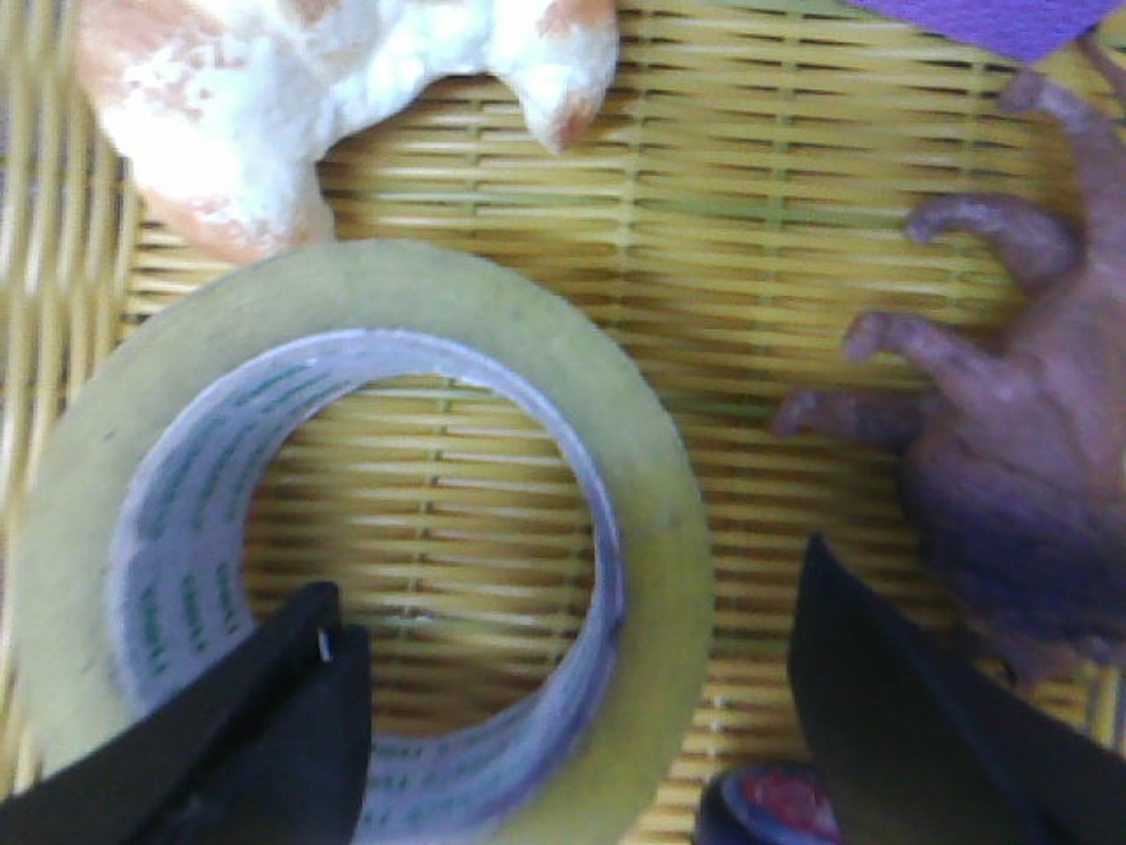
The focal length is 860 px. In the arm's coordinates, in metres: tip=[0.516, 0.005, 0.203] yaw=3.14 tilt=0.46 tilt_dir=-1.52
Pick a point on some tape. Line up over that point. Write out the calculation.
Tape: pixel (127, 590)
Where the gripper would land: (582, 616)
Gap right in the picture ≈ -0.072 m
Gap up in the picture ≈ 0.006 m
Picture right, in the arm's axes = (cos(yaw), sin(yaw)) = (cos(3.14), sin(3.14)) = (-1.000, 0.002)
Picture up, in the arm's axes = (-sin(yaw), cos(yaw)) = (-0.002, -1.000)
Move = gap right × picture right + gap up × picture up = -0.072 × (-1.000, 0.002) + 0.006 × (-0.002, -1.000) = (0.072, -0.006) m
Target = tip + move = (0.516, 0.005) + (0.072, -0.006) = (0.588, -0.001) m
Distance to move = √(0.072² + (-0.006)²) = 0.072 m
Lined up before the move (within 0.02 m)? 0.072 ≥ 0.02, so no
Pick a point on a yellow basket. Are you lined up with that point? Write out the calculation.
Yellow basket: pixel (722, 220)
Where the gripper would land: (582, 616)
Gap right in the picture ≈ 0.032 m
Gap up in the picture ≈ 0.077 m
Picture right, in the arm's axes = (cos(yaw), sin(yaw)) = (cos(3.14), sin(3.14)) = (-1.000, 0.002)
Picture up, in the arm's axes = (-sin(yaw), cos(yaw)) = (-0.002, -1.000)
Move = gap right × picture right + gap up × picture up = 0.032 × (-1.000, 0.002) + 0.077 × (-0.002, -1.000) = (-0.032, -0.077) m
Target = tip + move = (0.516, 0.005) + (-0.032, -0.077) = (0.484, -0.072) m
Distance to move = √((-0.032)² + (-0.077)²) = 0.083 m
Lined up (within 0.02 m)? 0.083 ≥ 0.02, so no
